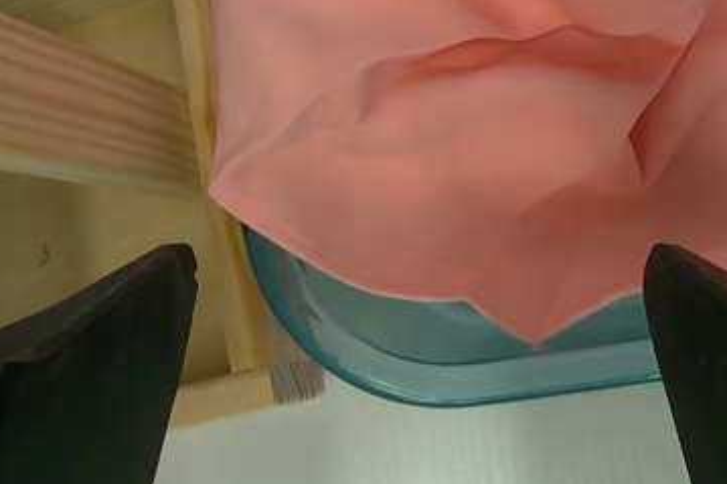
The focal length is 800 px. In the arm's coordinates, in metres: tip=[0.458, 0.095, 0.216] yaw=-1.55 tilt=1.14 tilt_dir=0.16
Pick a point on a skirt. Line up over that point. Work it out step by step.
Skirt: at (582, 13)
Where the gripper would land: (530, 311)
Gap right in the picture ≈ 0.022 m
Gap up in the picture ≈ 0.108 m
Picture right, in the arm's axes = (cos(yaw), sin(yaw)) = (cos(-1.55), sin(-1.55)) = (0.021, -1.000)
Picture up, in the arm's axes = (-sin(yaw), cos(yaw)) = (1.000, 0.021)
Move = gap right × picture right + gap up × picture up = 0.022 × (0.021, -1.000) + 0.108 × (1.000, 0.021) = (0.108, -0.020) m
Goal = tip + move = (0.458, 0.095) + (0.108, -0.020) = (0.566, 0.075) m
Distance to move = √(0.108² + (-0.020)²) = 0.110 m
Lined up before the move (within 0.02 m)? 0.110 ≥ 0.02, so no
